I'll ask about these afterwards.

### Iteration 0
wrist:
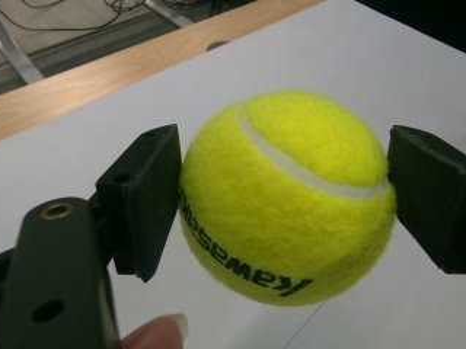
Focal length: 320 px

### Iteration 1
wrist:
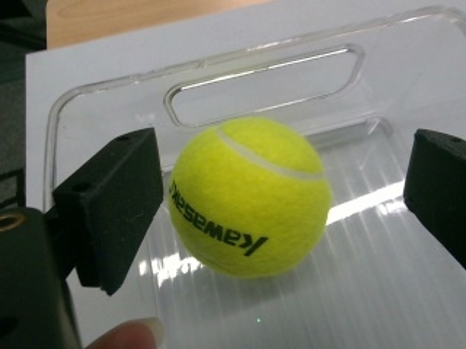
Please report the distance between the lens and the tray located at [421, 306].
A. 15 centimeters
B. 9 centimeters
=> A. 15 centimeters
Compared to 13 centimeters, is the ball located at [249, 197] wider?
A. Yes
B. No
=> B. No
